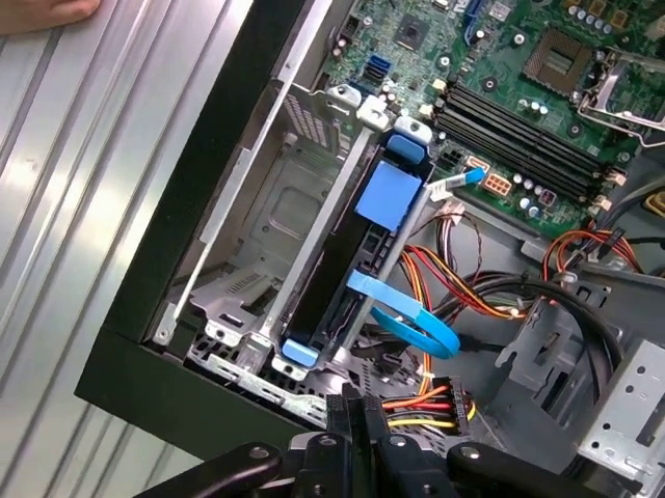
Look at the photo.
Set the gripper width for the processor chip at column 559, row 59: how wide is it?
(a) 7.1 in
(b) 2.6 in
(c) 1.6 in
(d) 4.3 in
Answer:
c
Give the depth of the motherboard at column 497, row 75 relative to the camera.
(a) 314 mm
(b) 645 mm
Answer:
a
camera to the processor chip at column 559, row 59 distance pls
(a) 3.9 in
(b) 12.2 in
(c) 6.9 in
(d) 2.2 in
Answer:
b
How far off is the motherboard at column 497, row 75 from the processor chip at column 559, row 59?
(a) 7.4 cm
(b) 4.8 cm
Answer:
b
